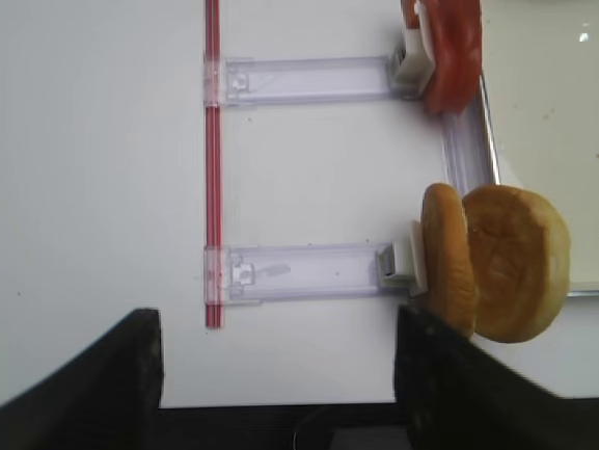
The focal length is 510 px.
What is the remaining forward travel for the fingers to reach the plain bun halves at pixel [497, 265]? 15.1 cm
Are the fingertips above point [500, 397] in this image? Yes
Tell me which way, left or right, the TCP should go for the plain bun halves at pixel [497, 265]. Right
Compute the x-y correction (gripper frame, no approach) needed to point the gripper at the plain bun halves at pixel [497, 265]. 12.4 cm to the right; 5.4 cm down
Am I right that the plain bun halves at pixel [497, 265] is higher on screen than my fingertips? Yes
